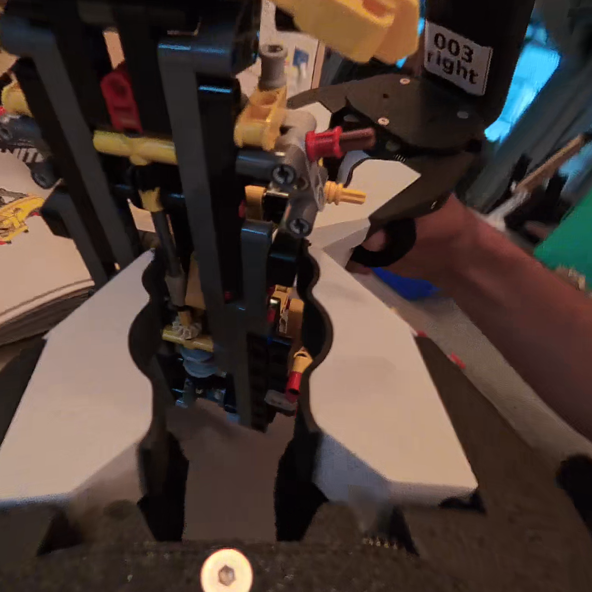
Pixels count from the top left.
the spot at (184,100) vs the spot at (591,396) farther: the spot at (591,396)
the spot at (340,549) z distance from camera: 0.054m
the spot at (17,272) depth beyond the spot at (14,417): 0.180m
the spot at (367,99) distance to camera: 0.233m
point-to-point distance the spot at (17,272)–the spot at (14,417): 0.227m
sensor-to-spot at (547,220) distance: 4.152m
